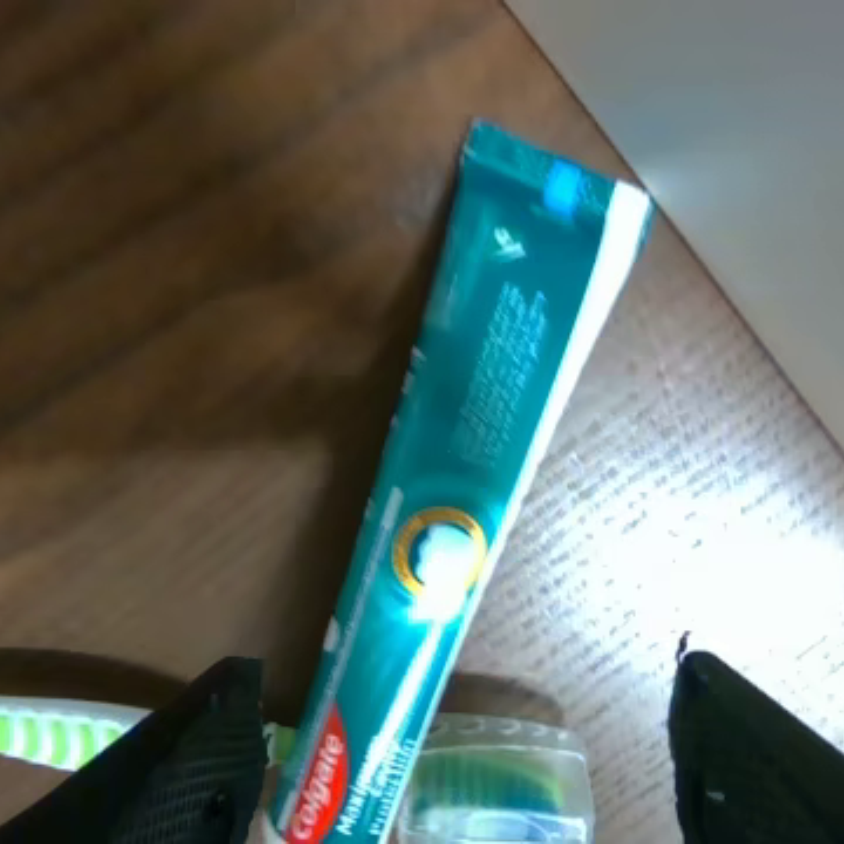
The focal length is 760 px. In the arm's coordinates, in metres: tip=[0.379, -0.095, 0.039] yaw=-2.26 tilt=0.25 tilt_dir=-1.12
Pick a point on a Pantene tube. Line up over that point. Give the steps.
Pantene tube: at (547, 221)
Spot straight below the gripper: (424, 589)
Error right in the picture ≈ 0.022 m
Error up in the picture ≈ 0.058 m
Picture right, in the arm's axes = (cos(yaw), sin(yaw)) = (cos(-2.26), sin(-2.26)) = (-0.636, -0.772)
Picture up, in the arm's axes = (-sin(yaw), cos(yaw)) = (0.772, -0.636)
Move = error right × picture right + error up × picture up = 0.022 × (-0.636, -0.772) + 0.058 × (0.772, -0.636) = (0.031, -0.054) m
Target = tip + move = (0.379, -0.095) + (0.031, -0.054) = (0.410, -0.149) m
Distance to move = √(0.031² + (-0.054)²) = 0.062 m
Lined up before the move (within 0.02 m)? 0.062 ≥ 0.02, so no
